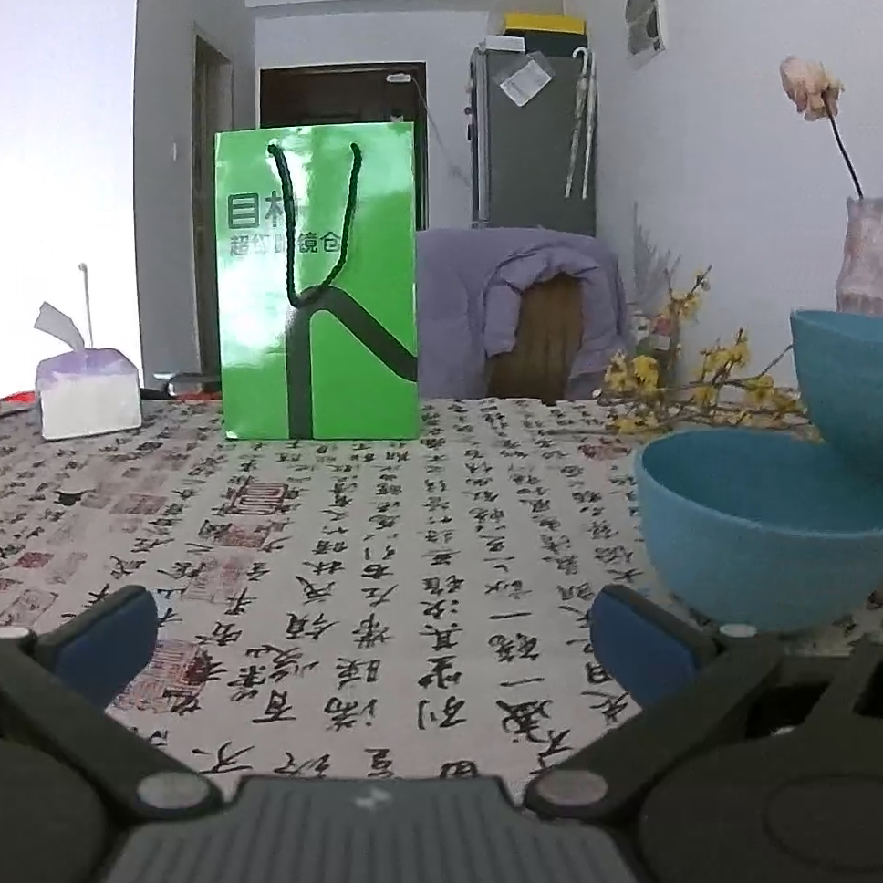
Which has the narrower real-world width, the tissue box @ <86, 389> or the green paper bag @ <314, 209>? -> the tissue box
With respect to the calligraphy-print cloth @ <369, 607>, what is the relative position of the tissue box @ <86, 389> along the camera's left/right, up/down and forward/back axes? In mm, please. -> left by 285 mm; up by 130 mm; forward by 290 mm
To get the calligraphy-print cloth @ <369, 607> over to the green paper bag @ <314, 209>, would it have to move closer to the camera or farther from the camera? -> farther
When the tissue box @ <86, 389> is moved to the green paper bag @ <314, 209>, does it go right or left in the photo? -> right
Vertical direction only, in the image: which way is the tissue box @ <86, 389> from the green paper bag @ <314, 209>, up or down? -> down
